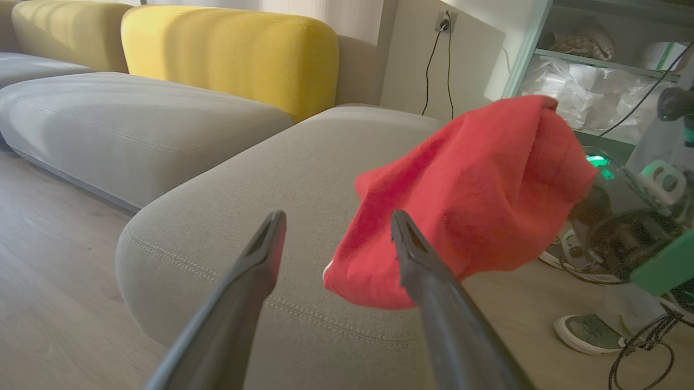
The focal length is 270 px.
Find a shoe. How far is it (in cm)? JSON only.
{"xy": [588, 332], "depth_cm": 66.6}
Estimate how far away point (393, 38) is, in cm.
129.5
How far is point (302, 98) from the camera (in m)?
1.08
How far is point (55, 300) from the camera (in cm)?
62.1
